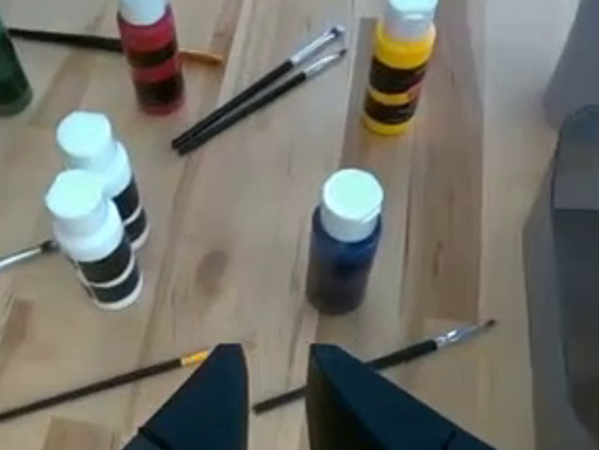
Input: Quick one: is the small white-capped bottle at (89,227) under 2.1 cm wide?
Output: no
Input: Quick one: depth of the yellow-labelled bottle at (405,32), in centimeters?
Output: 36.3
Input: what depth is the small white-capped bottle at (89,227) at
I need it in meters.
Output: 0.317
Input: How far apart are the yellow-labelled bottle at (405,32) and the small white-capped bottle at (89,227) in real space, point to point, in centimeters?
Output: 19.7
